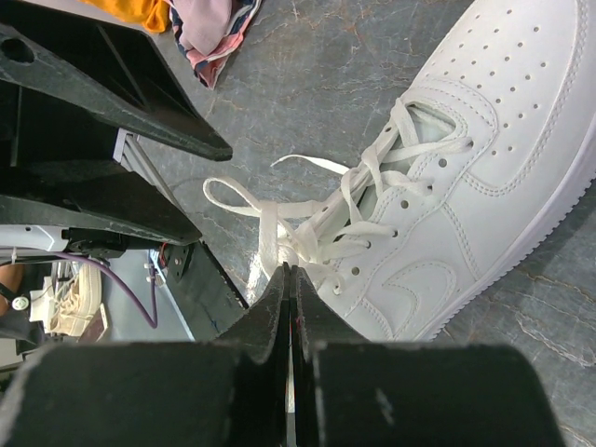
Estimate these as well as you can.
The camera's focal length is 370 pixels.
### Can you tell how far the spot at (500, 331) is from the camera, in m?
0.213 metres

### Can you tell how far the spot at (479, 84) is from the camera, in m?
0.164 metres

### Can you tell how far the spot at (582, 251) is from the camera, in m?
0.184 metres

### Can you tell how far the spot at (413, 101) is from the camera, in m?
0.178 metres

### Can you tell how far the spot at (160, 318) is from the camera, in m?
0.599 metres

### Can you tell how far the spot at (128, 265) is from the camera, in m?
0.730 metres

